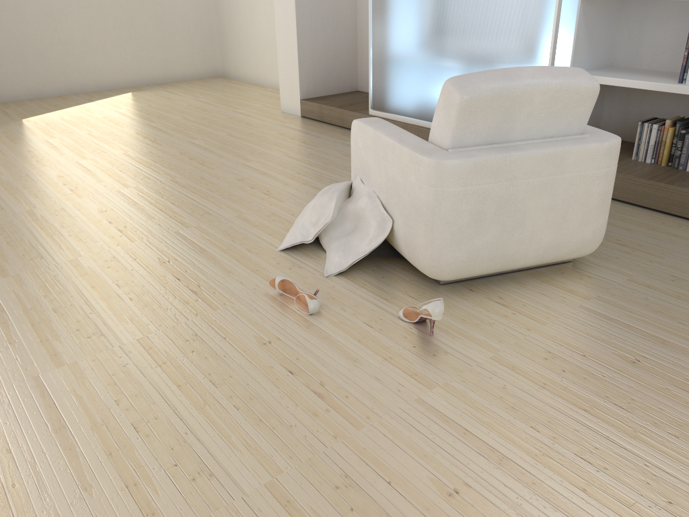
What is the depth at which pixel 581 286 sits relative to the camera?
2500 mm

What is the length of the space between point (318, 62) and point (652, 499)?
4.94 metres

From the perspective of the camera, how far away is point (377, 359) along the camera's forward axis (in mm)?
2050

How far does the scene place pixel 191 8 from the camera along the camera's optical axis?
7.73 m

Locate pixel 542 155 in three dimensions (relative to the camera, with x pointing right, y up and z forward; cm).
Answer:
(76, 40, 230)

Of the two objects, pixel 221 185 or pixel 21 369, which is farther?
pixel 221 185

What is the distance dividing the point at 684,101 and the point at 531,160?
2.01 meters

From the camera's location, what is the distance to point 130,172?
4147 mm

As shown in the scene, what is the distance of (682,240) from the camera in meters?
2.90

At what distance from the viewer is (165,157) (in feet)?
14.8

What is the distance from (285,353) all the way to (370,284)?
1.97 feet

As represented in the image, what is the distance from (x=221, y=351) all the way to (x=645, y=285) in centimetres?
175

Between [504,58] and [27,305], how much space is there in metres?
3.04

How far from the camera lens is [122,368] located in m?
2.03

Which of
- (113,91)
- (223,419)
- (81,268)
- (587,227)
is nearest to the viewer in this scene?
(223,419)

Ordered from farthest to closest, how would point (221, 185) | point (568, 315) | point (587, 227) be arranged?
point (221, 185) → point (587, 227) → point (568, 315)

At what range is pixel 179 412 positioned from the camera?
182 centimetres

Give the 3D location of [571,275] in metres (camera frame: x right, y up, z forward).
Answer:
(0.99, -0.07, 2.59)

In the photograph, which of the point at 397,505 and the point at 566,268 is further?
the point at 566,268

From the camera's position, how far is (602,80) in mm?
3548

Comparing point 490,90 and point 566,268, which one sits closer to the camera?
point 490,90

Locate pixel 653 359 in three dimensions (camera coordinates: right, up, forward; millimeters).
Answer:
(1045, -342, 2017)

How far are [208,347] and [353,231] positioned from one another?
0.97 meters
